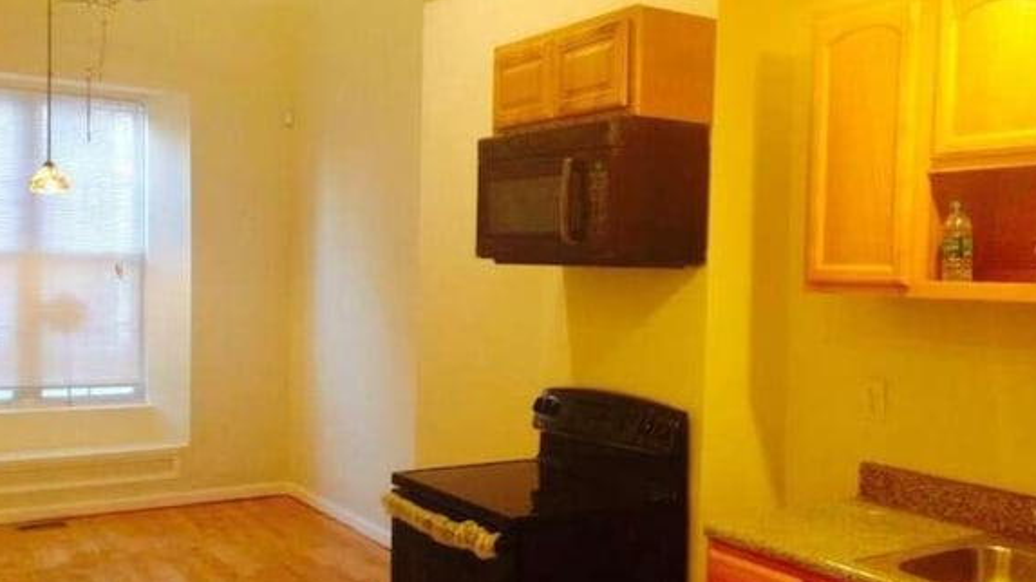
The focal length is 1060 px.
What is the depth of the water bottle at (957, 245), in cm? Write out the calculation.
Edges: (955, 200), (955, 281)
Actual span: about 17.6 cm
Span in pixels = 281 - 200 = 81 px
Depth = focal length * actual span / span in pixels = 1060 * 17.6 / 81 = 230.3 cm
